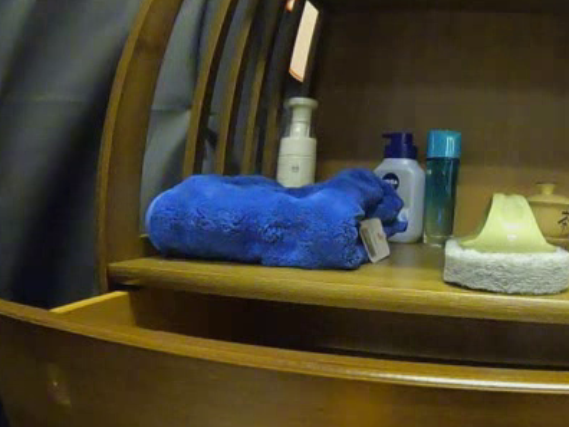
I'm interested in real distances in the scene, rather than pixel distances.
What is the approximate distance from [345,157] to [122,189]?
0.364 meters

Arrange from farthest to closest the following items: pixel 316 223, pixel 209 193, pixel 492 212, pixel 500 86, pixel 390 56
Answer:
1. pixel 390 56
2. pixel 500 86
3. pixel 209 193
4. pixel 316 223
5. pixel 492 212

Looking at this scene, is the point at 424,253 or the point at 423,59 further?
the point at 423,59

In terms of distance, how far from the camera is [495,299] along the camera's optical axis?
0.730ft

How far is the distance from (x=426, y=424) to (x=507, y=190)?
501 millimetres

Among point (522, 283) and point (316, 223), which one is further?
point (316, 223)

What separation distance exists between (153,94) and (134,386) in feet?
0.906

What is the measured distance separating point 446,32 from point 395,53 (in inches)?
3.04

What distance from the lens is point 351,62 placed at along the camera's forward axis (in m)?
0.650

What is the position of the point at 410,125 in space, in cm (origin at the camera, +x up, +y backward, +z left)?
(13.6, -60.8, -15.9)

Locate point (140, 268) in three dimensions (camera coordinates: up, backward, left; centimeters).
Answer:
(-3.9, -33.5, 10.9)

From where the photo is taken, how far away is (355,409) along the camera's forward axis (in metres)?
0.132

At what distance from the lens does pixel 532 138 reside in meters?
0.536

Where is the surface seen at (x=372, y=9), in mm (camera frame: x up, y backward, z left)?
(347, -637, -93)

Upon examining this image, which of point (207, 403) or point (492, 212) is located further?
point (492, 212)

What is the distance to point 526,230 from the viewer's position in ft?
0.778

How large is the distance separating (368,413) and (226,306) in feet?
0.935

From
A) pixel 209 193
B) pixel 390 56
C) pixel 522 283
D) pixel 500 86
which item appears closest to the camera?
pixel 522 283

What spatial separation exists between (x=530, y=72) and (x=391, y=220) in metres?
0.331

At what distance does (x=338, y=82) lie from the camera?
65.6cm

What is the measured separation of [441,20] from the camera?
0.596m

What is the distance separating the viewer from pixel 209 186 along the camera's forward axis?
36.1 centimetres

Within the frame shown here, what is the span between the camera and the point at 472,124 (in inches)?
22.49
